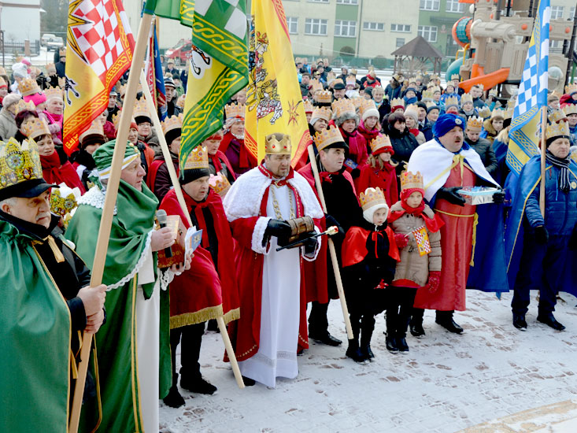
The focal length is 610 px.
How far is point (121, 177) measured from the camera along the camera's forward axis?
3.80 metres

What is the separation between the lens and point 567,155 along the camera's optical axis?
7.18 m

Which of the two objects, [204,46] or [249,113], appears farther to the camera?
[249,113]

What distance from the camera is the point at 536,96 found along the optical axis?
708cm

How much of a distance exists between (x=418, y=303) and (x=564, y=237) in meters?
2.01

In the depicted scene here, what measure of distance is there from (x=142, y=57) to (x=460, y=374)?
434 cm

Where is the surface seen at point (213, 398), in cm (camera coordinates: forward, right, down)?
(498, -62, 151)

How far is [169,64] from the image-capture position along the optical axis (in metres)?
24.5

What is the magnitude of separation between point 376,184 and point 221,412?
134 inches

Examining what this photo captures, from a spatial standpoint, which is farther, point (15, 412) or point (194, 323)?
point (194, 323)

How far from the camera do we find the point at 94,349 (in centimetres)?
345

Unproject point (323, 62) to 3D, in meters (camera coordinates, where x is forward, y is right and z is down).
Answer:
(26.51, 1.50, -6.71)

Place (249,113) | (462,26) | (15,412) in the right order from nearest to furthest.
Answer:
(15,412) → (249,113) → (462,26)

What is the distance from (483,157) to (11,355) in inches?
296

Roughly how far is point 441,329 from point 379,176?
1853 millimetres

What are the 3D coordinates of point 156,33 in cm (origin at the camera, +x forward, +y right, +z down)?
(603, -133, -184)

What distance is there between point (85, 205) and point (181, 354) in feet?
5.86

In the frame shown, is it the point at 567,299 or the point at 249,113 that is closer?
the point at 249,113

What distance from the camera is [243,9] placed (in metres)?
3.78

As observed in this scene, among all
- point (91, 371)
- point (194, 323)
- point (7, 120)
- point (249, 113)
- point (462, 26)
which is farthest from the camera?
point (462, 26)

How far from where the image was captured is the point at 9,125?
24.7 ft

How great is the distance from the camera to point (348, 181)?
19.7 feet

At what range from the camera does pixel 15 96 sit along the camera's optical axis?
792 centimetres
